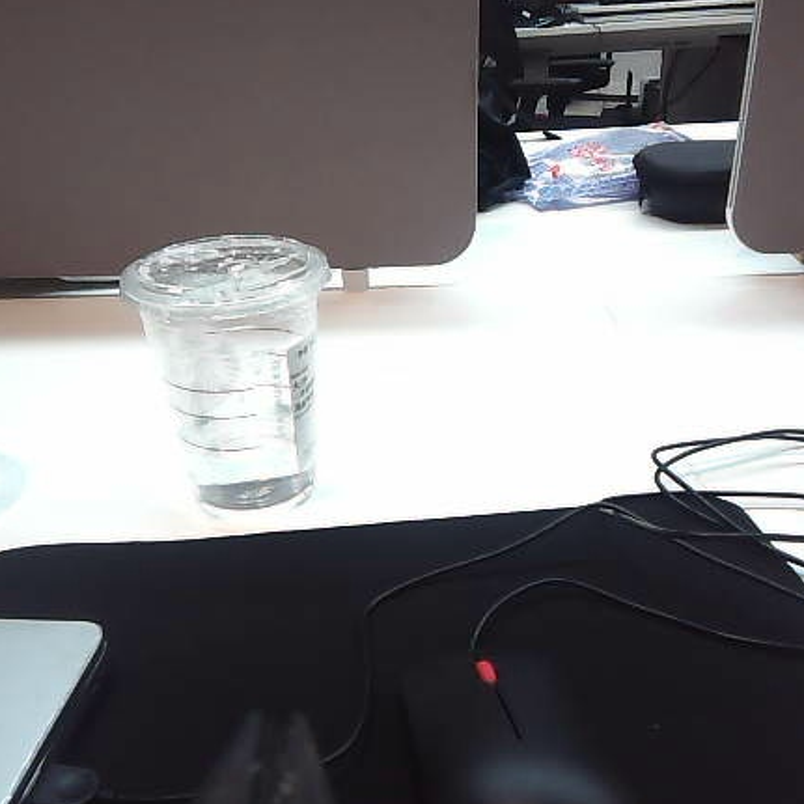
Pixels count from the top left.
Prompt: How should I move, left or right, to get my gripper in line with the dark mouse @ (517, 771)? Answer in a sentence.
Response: To reach the dark mouse @ (517, 771), the hand has to go right.

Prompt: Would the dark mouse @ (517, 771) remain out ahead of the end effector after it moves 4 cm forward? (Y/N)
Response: Y

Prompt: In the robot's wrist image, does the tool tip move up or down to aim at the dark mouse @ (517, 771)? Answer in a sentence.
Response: For the jaws to point directly at the dark mouse @ (517, 771), the camera frame direction is down.

